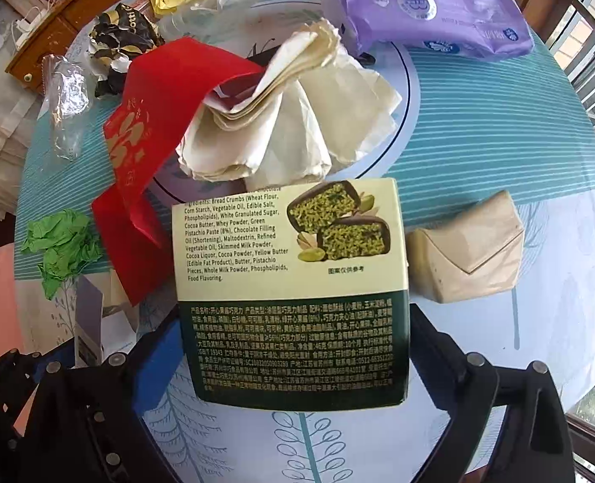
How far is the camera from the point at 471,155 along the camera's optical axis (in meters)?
0.125

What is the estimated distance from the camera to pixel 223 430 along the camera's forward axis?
12.8cm

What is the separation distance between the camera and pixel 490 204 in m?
0.098

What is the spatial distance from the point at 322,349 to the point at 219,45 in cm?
22.4

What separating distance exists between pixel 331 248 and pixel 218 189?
80 mm

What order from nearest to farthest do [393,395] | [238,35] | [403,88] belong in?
[393,395] → [403,88] → [238,35]

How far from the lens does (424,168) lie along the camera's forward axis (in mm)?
129

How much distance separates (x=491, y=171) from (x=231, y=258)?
0.506 ft

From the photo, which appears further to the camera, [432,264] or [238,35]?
[238,35]

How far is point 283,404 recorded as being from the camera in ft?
0.303

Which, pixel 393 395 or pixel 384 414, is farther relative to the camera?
pixel 384 414

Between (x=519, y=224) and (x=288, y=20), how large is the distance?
0.219 m

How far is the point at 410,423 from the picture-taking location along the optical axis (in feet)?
0.371

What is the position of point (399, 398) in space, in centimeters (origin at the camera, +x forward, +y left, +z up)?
(8.5, -4.1, -6.4)

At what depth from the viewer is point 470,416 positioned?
4.5cm

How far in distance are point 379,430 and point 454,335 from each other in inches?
2.73

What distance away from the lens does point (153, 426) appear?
0.134 meters

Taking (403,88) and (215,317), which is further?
(403,88)

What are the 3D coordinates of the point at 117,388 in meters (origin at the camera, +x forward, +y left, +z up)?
(0.055, 0.054, -0.046)

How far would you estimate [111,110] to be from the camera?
6.49 inches

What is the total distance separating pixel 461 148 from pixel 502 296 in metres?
0.091

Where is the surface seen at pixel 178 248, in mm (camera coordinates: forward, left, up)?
(102, 50, -3)

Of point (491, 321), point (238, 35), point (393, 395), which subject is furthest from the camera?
point (238, 35)
